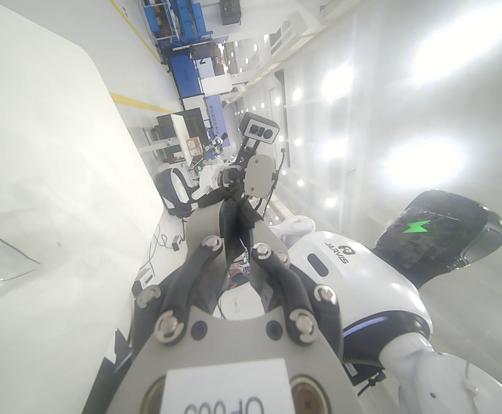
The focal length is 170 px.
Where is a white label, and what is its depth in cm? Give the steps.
Position in the image: (231, 382)
Opposite edges: (163, 386), (290, 386)
Size in the image = 290 − 163 = 127 px
Actual size ≈ 3.4 cm
Depth = focal length × actual size ÷ size in the image = 170 × 3.4 ÷ 127 = 4.6 cm
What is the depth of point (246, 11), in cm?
429.6
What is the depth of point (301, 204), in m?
6.323
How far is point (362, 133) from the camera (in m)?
4.101
